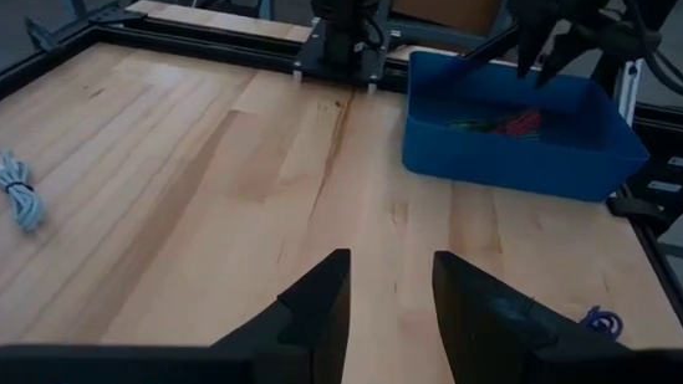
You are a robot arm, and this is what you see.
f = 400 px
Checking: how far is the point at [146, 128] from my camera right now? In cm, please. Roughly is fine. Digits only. 47
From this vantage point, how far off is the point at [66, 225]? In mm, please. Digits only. 353
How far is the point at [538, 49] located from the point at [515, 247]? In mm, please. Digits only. 233
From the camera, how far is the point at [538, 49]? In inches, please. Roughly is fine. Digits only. 18
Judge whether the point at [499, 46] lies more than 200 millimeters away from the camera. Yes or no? Yes
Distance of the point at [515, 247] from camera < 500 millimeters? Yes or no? Yes
